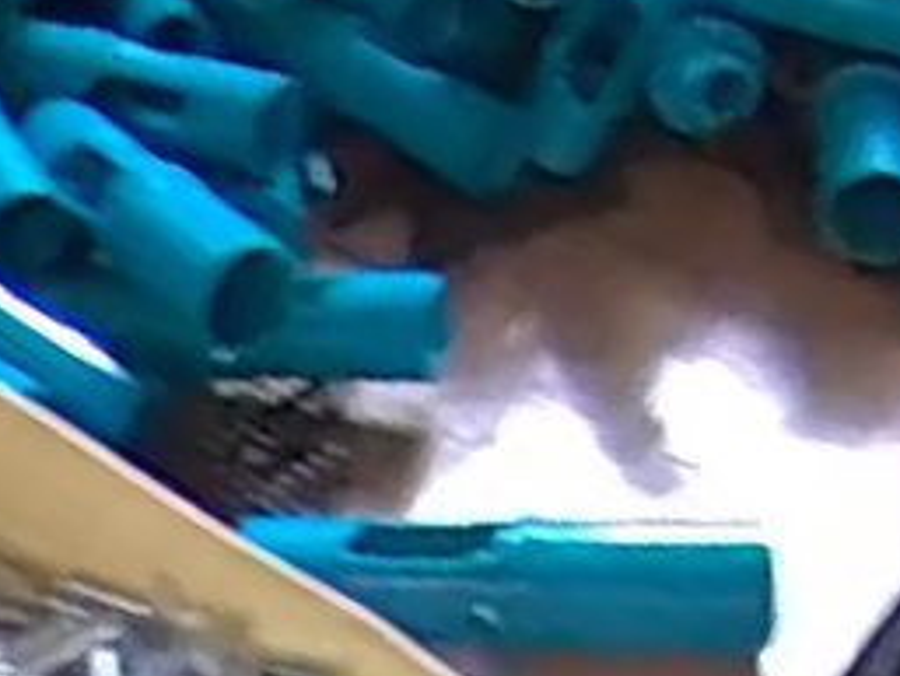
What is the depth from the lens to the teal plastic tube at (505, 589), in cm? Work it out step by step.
Edge pixels: (244, 535), (770, 552)
Real span across the line of sight ≈ 12.0 cm
Apparent span = √((770 - 244)² + (552 - 535)²) = 526 px
Focal length ≈ 2100 px
Distance = focal length × real span / apparent span = 2100 × 12.0 / 526 = 47.9 cm
